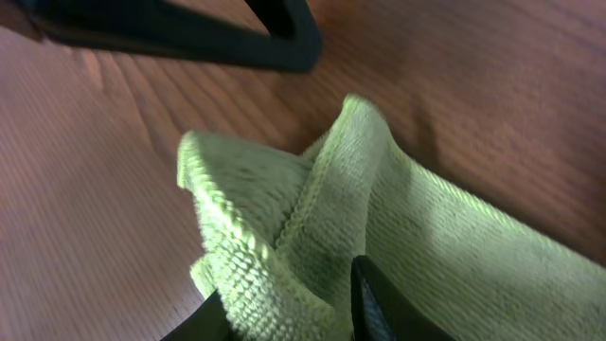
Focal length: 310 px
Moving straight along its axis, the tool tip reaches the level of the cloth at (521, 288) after 1.9 cm.
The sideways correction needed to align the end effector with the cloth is 8.7 cm right.
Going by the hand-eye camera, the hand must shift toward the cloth down.
